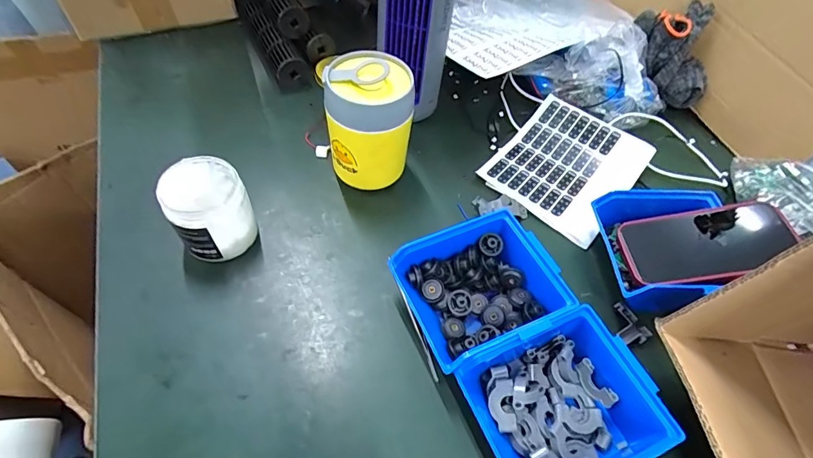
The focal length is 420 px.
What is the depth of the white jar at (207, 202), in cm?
41.7
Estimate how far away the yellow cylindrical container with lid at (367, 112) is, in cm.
47.1
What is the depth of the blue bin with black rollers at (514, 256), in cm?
40.1
